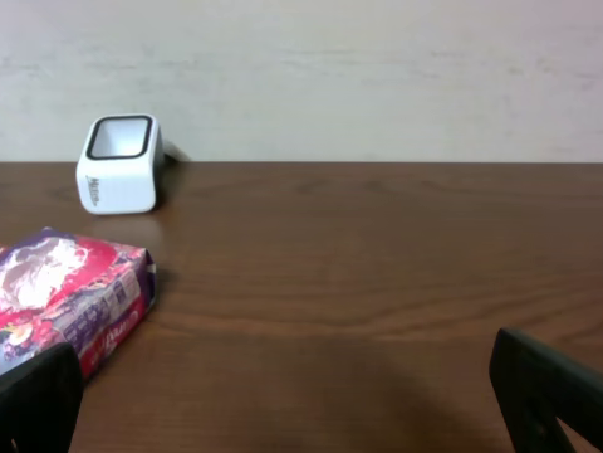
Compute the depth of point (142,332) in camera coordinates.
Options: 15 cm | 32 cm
32 cm
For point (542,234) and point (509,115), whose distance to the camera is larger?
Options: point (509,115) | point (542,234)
point (509,115)
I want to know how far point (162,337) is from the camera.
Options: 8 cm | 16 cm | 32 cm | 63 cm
32 cm
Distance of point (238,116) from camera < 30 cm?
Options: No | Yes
No
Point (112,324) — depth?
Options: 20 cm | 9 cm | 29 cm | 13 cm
29 cm
